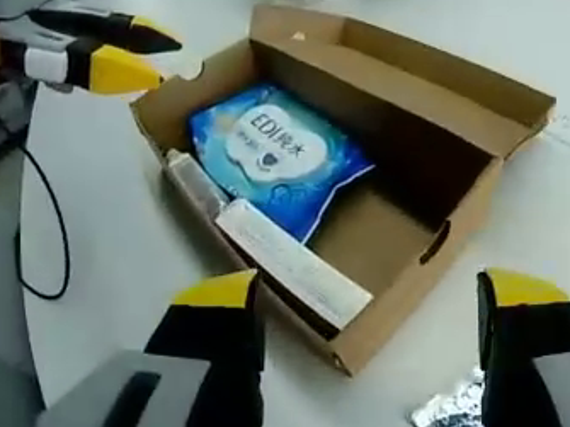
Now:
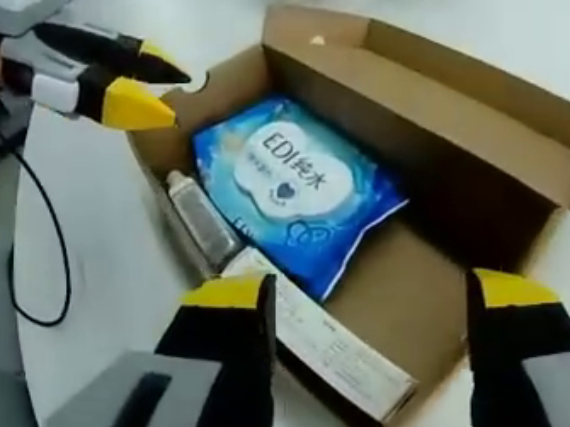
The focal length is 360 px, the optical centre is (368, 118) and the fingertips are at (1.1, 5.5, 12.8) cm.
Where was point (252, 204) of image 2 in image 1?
[241, 172]
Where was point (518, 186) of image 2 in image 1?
[463, 144]
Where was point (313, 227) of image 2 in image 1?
[294, 188]
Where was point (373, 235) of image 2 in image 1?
[344, 192]
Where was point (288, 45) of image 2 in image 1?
[272, 39]
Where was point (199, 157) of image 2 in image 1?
[195, 135]
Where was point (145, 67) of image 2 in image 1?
[137, 39]
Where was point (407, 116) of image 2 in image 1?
[375, 94]
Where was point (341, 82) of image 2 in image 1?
[318, 67]
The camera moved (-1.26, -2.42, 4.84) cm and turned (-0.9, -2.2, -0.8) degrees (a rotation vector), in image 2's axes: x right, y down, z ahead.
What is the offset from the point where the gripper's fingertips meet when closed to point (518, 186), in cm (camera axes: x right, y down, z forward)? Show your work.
In image 1: (463, 144)
Lens distortion: too large to triangulate
Depth: about 18.5 cm
Right of the camera: about 8.3 cm
Down from the camera: about 3.8 cm
From the fingertips = (right, down, depth) - fingertips = (8.3, 3.8, 18.5) - (1.1, 5.5, 12.8) = (7.2, -1.7, 5.7) cm
Between the fingers? no
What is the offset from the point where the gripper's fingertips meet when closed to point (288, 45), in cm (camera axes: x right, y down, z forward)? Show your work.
In image 1: (272, 39)
Lens distortion: too large to triangulate
Depth: about 33.6 cm
Right of the camera: about -7.7 cm
Down from the camera: about -7.1 cm
From the fingertips = (right, down, depth) - fingertips = (-7.7, -7.1, 33.6) - (1.1, 5.5, 12.8) = (-8.8, -12.6, 20.8) cm
Between the fingers? no
